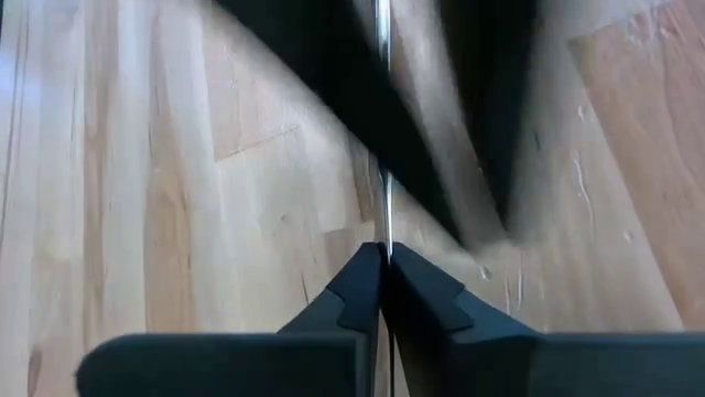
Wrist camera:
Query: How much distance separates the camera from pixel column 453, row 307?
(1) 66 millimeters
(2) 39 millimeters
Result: (1)
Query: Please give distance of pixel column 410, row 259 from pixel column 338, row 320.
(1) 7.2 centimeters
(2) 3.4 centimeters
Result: (2)
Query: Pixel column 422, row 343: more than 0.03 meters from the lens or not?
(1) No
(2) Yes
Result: (2)
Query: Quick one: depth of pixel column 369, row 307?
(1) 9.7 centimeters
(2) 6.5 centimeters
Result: (2)
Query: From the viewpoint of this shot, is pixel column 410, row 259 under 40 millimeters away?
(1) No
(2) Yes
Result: (1)
